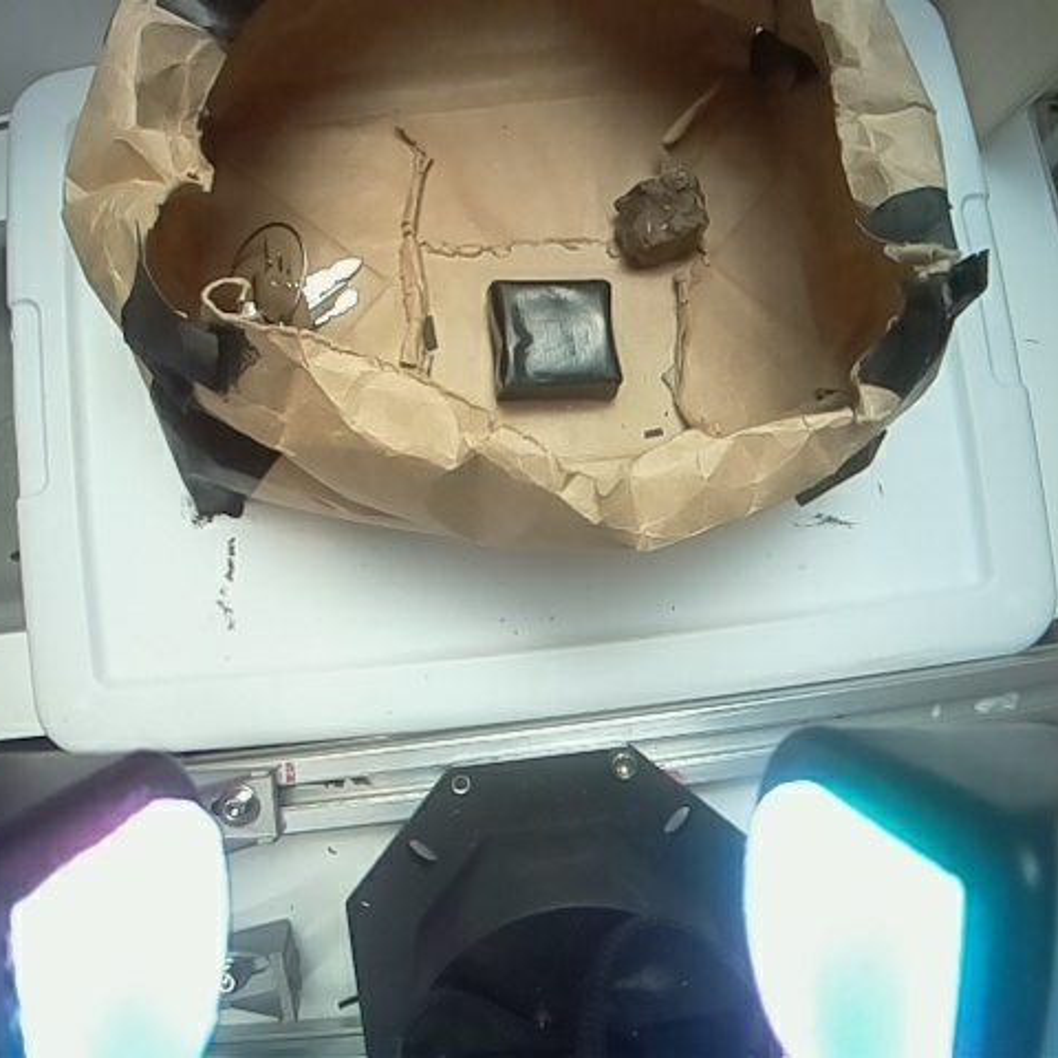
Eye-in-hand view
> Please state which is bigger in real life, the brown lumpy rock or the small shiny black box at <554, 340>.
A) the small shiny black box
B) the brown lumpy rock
A)
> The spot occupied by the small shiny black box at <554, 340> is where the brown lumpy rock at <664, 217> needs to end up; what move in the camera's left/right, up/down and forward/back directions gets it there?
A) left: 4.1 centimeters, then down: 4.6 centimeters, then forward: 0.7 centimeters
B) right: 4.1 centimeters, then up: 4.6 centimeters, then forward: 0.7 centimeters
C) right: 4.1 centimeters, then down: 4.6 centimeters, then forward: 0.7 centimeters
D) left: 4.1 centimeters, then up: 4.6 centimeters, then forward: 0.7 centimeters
A)
